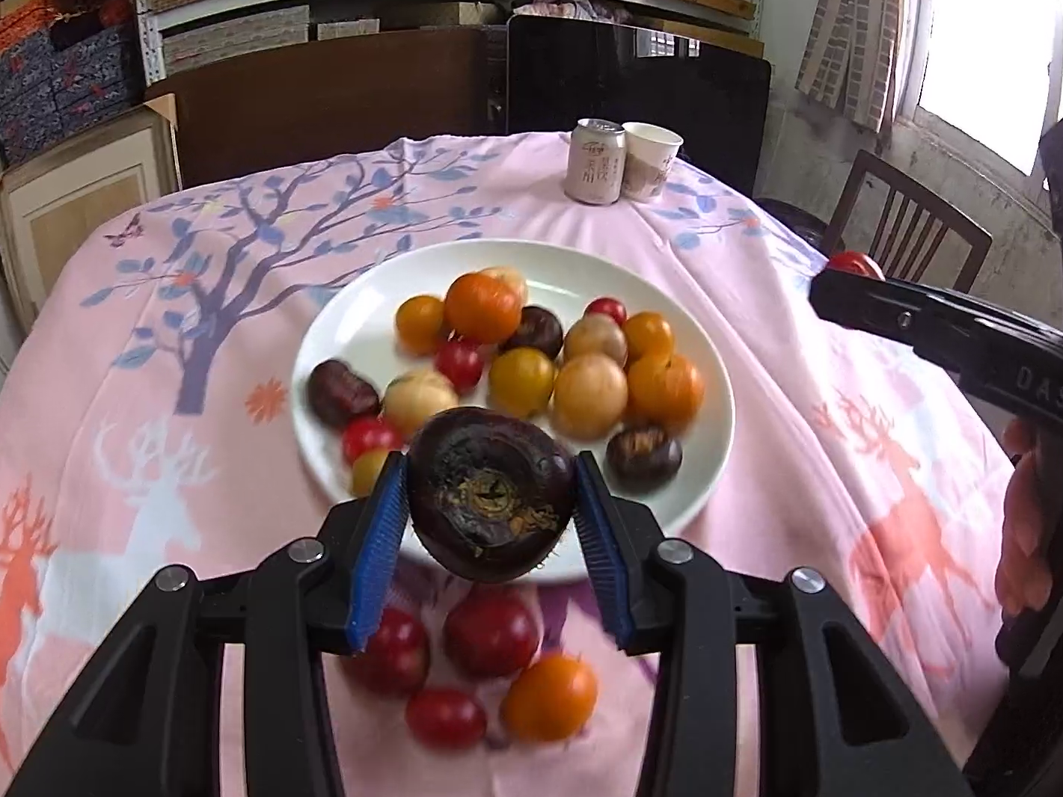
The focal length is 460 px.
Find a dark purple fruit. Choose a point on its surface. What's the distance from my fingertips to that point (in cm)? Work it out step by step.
Where the fingertips would meet: pixel (487, 471), depth ~ 13.1 cm
Dark purple fruit: pixel (491, 495), depth ~ 10.5 cm
Forward = object depth - fingertip depth = 10.5 - 13.1 = -2.6 cm
Right of the fingertips ~ 0.1 cm
Down from the fingertips ~ -0.1 cm
Distance = sqrt(forward**2 + right**2 + down**2) = sqrt((-2.6)**2 + 0.1**2 + (-0.1)**2) = 2.6 cm
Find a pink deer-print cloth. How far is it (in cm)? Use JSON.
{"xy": [121, 457], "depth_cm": 21.8}
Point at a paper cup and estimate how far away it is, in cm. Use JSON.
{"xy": [651, 158], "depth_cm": 46.7}
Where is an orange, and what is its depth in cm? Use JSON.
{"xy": [550, 697], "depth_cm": 13.4}
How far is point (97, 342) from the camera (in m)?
0.293
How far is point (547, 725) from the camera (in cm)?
12.8
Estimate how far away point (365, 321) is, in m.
0.294
